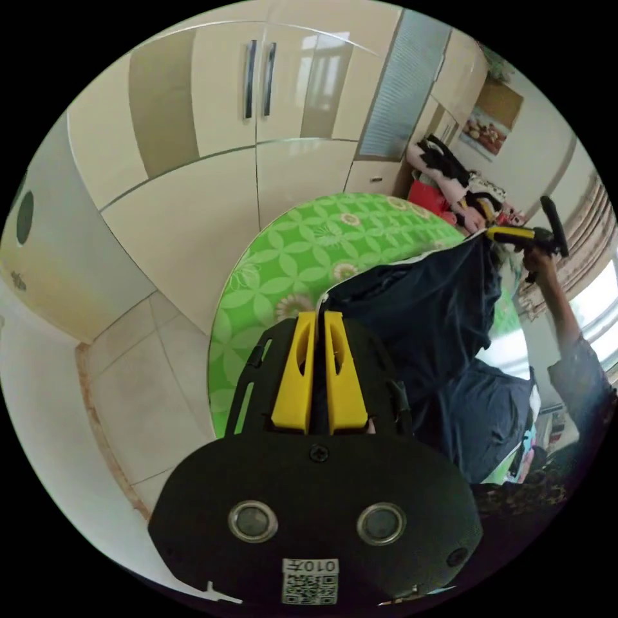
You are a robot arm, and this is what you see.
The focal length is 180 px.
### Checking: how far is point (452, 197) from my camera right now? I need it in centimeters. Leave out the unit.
87.8

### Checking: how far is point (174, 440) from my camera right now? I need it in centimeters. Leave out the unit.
99.7

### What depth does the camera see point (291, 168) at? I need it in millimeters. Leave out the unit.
623

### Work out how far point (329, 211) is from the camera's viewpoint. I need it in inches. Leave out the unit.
21.7

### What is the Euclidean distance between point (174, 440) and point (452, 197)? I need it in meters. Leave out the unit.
2.833

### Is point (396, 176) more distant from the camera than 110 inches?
No

